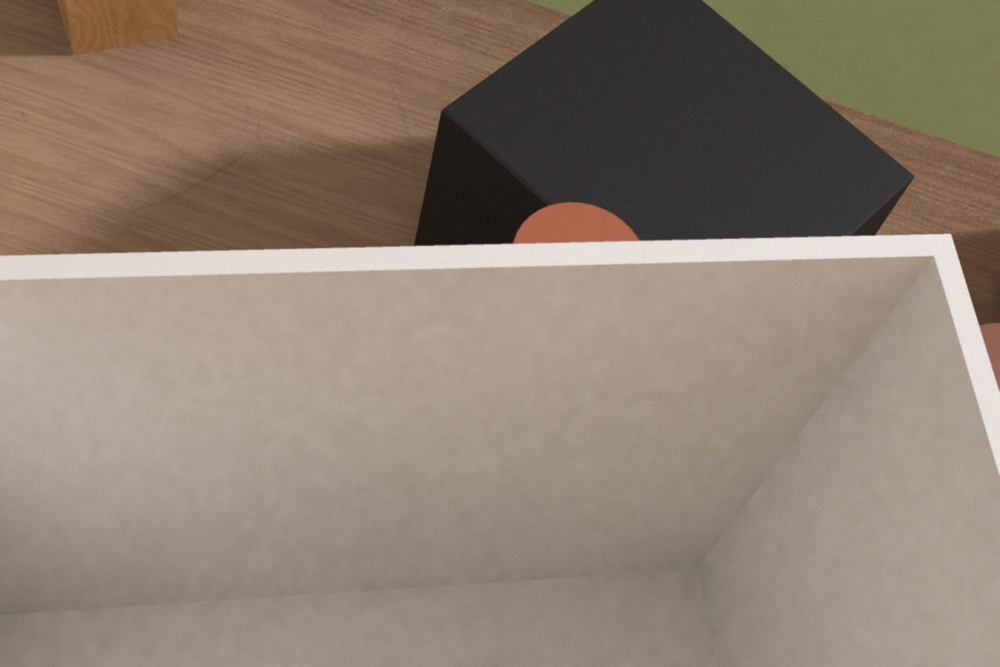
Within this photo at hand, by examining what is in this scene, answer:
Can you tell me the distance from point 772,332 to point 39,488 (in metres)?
0.16

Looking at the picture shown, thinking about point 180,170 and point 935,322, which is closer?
point 935,322

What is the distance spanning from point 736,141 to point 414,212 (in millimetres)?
116

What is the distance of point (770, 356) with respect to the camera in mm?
321

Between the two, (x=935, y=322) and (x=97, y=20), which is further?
(x=97, y=20)

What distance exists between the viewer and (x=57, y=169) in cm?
46.9

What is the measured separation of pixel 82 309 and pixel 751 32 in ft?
2.18

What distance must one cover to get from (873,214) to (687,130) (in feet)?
0.17

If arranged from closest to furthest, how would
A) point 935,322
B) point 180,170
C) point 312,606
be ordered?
1. point 935,322
2. point 312,606
3. point 180,170

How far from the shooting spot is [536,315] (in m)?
0.29

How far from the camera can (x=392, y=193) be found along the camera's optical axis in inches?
19.05

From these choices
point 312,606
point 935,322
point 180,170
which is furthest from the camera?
point 180,170

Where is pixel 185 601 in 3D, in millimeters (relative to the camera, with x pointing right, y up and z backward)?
(-82, -70, -406)

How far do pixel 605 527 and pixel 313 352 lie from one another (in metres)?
0.13

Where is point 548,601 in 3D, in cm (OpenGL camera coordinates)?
(1.3, -7.3, -42.3)

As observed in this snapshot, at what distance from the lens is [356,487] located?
0.35m

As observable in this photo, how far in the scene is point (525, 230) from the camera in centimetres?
34.1

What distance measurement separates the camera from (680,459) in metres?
0.36

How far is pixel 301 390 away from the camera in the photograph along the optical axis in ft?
1.01

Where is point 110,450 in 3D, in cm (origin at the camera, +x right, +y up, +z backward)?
(-8.0, -2.4, -32.1)

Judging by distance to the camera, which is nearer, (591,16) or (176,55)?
(591,16)

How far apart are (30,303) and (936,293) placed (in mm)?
164

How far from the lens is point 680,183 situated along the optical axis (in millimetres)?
399
